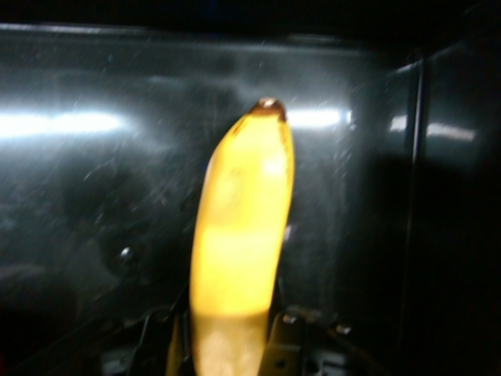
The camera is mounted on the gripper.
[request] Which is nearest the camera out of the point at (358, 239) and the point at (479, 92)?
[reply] The point at (479, 92) is closer.
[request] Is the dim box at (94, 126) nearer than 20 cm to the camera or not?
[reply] Yep.
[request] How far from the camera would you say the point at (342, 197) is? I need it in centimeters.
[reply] Its depth is about 15.9 cm.
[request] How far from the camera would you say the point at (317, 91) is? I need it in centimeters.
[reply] 15.1 cm, roughly.
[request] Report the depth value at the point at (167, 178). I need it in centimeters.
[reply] About 14.9 cm.
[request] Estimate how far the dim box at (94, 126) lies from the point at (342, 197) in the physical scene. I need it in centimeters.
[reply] Somewhere around 12.8 cm.
